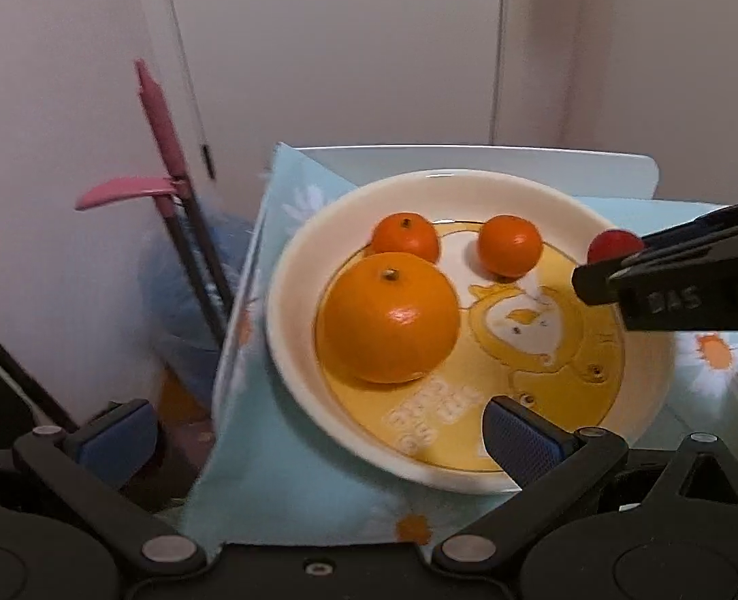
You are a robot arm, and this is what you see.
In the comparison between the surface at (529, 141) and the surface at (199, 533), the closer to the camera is the surface at (199, 533).
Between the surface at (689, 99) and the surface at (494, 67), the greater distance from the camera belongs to the surface at (494, 67).
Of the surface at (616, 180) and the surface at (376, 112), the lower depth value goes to the surface at (616, 180).
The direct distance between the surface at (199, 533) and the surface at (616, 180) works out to 0.333 metres.
